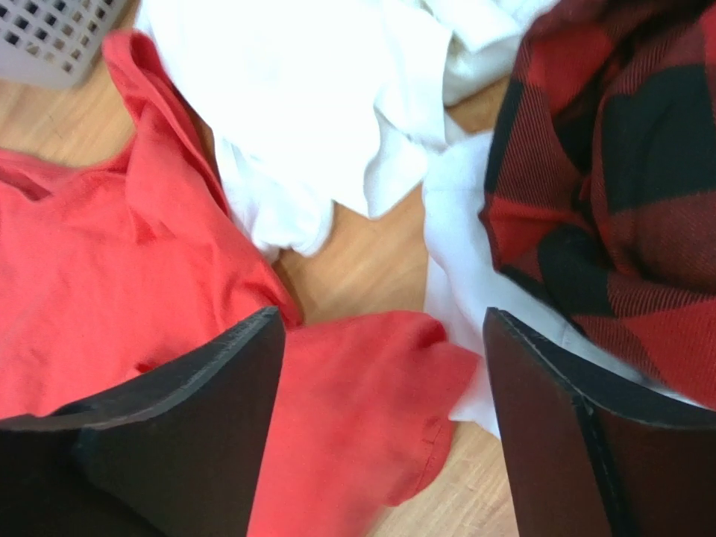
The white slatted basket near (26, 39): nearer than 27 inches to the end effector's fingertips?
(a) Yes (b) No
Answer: (a) Yes
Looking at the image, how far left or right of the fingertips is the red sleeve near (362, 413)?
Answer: 0.4 inches to the left.
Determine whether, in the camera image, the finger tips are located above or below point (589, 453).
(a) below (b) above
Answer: (b) above
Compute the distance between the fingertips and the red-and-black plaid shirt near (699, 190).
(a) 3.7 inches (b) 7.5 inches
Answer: (a) 3.7 inches
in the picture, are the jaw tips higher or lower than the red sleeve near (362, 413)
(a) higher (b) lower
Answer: (a) higher
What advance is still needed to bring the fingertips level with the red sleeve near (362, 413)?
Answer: 0.5 inches.
